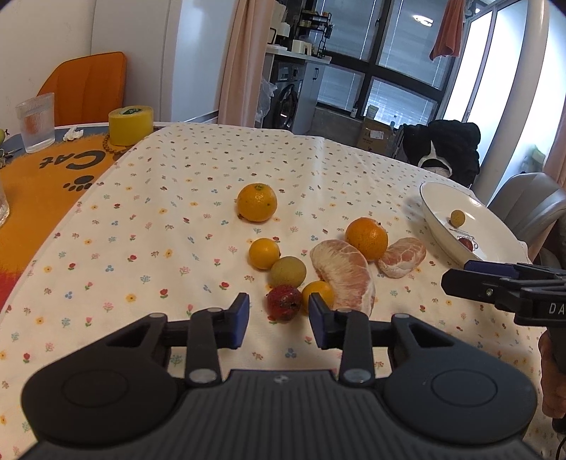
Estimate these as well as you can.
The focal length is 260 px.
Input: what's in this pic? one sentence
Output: A wrist-camera view of a table with a small-print cloth, holding round orange, yellow, green and dark red items, two reddish marbled pieces and a white dish, with black gripper fingers in front.
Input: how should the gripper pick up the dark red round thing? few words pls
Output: Gently, with a light centered grip
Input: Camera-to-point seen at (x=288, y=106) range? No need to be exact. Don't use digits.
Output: one hundred eighty-two centimetres
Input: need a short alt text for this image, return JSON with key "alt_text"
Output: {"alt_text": "Black gripper fingers over a table with a patterned cloth, several round fruit-like items and a white dish"}
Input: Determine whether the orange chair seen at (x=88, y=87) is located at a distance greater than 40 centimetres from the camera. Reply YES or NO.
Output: YES
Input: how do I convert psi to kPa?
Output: Multiply the psi value by about 6.895 to get kPa.
